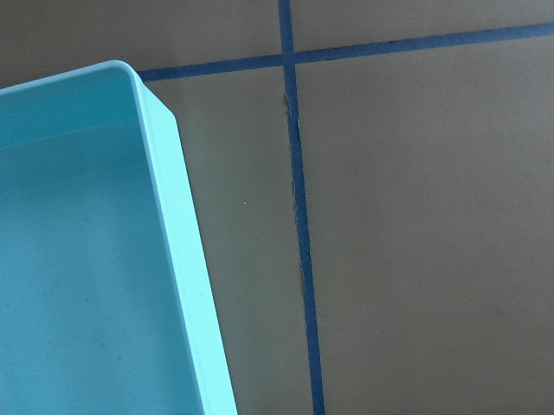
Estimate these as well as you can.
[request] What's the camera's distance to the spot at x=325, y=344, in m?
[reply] about 0.354 m
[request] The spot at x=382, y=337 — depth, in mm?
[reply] about 351 mm
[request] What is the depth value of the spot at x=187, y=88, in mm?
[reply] about 353 mm
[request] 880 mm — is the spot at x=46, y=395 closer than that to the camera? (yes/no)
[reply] yes
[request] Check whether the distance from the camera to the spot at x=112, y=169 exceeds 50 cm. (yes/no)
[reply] no
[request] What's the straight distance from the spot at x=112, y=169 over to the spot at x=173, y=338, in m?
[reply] about 0.160 m
